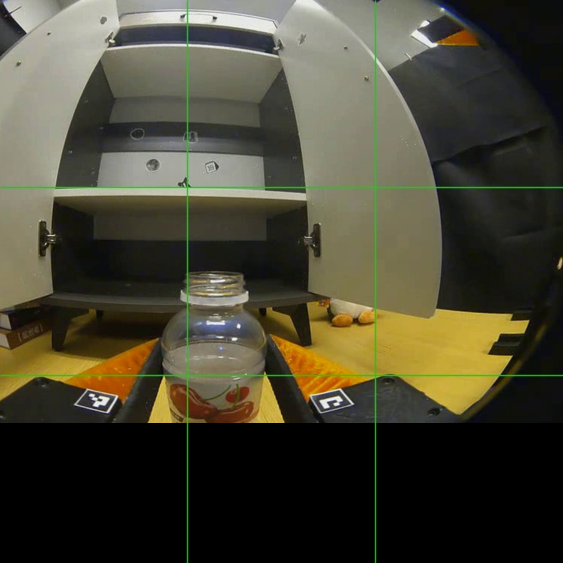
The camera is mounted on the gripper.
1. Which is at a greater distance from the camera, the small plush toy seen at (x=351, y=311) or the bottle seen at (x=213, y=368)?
the small plush toy
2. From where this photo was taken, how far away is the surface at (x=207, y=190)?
15.1 inches
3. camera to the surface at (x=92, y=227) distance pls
18.4 inches
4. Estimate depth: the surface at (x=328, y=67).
14.0 inches
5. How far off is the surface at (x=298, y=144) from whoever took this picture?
19.5 inches
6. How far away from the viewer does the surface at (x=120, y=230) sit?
20.1 inches
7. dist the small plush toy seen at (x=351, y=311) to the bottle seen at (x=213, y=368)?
22.3 inches
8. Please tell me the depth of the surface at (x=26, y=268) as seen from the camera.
6.9 inches
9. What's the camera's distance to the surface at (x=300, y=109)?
18.4 inches
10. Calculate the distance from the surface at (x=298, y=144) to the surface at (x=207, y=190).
9.1 inches
